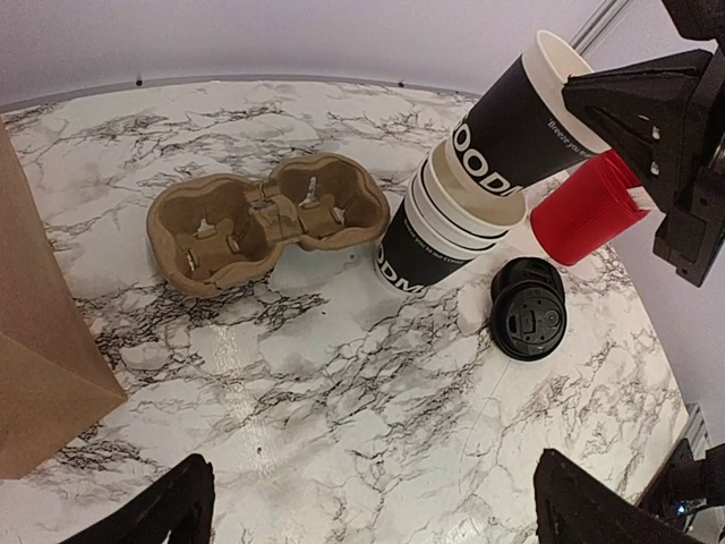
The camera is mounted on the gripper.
the brown pulp cup carrier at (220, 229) along-axis offset from fingertips (centimetres)	25.7
the lid at (529, 312) along-axis offset from fingertips (centimetres)	26.5
the brown pulp cup carrier side-to-side offset from the gripper axis (centimetres; use signs: + is right)	-13.8
side offset from the gripper to the lid at (529, 312) (centimetres; use signs: + is right)	16.5
